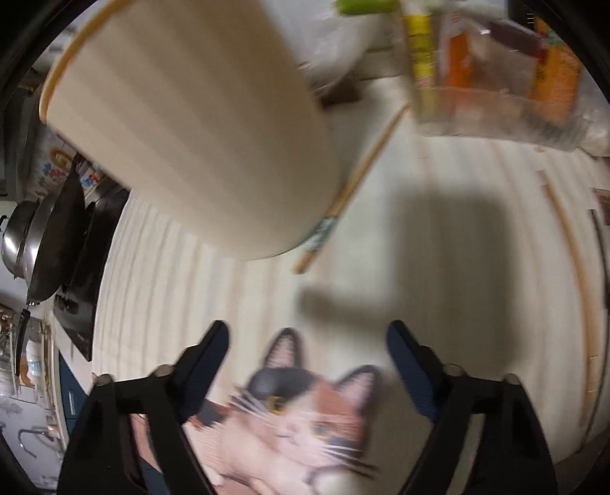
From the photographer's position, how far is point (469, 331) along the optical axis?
13.6 cm

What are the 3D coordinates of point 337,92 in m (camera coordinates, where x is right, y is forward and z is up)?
(0.039, 0.236, 0.207)

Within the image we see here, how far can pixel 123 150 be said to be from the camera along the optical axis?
76mm

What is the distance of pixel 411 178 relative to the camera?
7.54 inches

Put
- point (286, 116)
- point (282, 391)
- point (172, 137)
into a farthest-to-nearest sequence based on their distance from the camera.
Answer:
point (282, 391) → point (286, 116) → point (172, 137)

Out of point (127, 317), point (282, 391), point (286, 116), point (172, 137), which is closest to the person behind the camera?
point (172, 137)

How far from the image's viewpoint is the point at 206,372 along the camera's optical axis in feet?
0.257

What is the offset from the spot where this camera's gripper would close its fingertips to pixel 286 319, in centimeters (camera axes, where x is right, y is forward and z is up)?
(-1.6, 5.6, -1.6)

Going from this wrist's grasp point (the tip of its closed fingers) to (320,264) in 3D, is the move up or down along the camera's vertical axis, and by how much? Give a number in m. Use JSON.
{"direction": "up", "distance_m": 0.029}

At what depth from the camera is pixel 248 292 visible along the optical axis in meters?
0.208

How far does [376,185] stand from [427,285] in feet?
0.332

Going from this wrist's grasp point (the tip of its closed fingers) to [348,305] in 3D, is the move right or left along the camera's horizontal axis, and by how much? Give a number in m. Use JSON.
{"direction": "right", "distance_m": 0.033}

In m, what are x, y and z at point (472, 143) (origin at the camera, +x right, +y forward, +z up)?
(0.176, 0.179, 0.122)

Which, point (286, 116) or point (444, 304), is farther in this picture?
point (444, 304)

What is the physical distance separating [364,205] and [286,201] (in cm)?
7.6

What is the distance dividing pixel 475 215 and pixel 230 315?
23.8 cm

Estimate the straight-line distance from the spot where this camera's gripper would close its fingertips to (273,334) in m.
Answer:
0.068

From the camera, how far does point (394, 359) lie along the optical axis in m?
0.094

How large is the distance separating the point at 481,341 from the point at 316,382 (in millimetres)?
131

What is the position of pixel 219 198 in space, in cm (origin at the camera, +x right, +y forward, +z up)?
(-5.1, 12.8, 3.5)

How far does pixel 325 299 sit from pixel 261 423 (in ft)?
0.403

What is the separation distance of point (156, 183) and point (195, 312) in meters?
0.159

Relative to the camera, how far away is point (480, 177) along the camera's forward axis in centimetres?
16.7

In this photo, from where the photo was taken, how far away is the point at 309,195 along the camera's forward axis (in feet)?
0.567

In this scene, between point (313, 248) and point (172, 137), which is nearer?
point (172, 137)

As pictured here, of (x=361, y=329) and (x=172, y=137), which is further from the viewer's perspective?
(x=361, y=329)

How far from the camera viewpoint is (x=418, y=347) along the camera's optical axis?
0.082m
